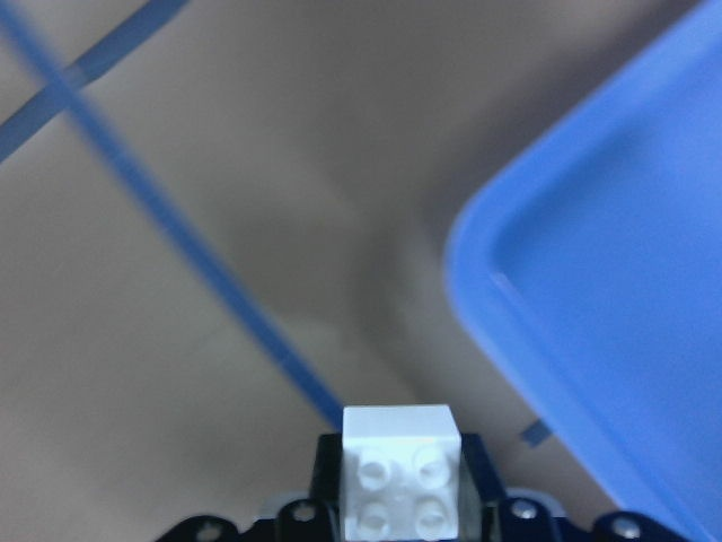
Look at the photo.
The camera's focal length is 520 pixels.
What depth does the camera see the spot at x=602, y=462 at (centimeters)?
The depth is 22.7cm.
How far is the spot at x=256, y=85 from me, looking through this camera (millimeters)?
210mm, roughly.
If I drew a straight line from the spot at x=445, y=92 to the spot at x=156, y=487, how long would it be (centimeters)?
Around 21.2cm, point to point.
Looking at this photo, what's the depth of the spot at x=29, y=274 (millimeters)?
Somewhere near 214mm.
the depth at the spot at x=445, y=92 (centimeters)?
About 21.5cm from the camera.
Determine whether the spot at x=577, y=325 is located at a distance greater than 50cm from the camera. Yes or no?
no
